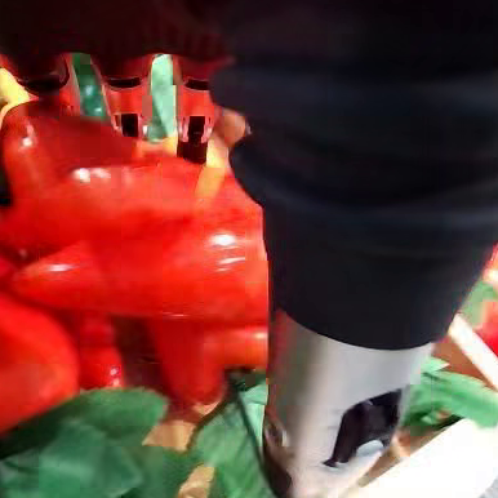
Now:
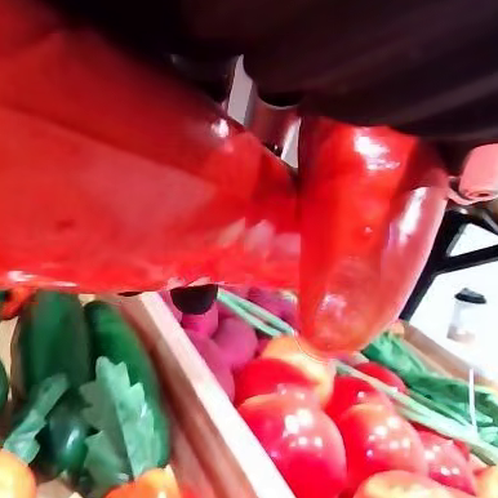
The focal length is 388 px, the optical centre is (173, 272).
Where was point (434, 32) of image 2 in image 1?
on the gripper
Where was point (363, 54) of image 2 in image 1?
on the gripper
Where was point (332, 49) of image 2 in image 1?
on the gripper
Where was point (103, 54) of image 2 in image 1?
moved
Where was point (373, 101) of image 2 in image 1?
on the gripper
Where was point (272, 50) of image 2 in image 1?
on the gripper
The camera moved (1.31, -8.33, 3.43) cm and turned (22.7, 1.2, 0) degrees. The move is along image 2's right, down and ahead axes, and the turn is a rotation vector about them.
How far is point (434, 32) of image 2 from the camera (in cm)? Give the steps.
Same point in image 1: it moves with the camera, so can't triangulate
Depth ≈ 5.2 cm
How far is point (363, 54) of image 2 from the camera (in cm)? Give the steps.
Same point in image 1: it moves with the camera, so can't triangulate
Depth ≈ 5.8 cm
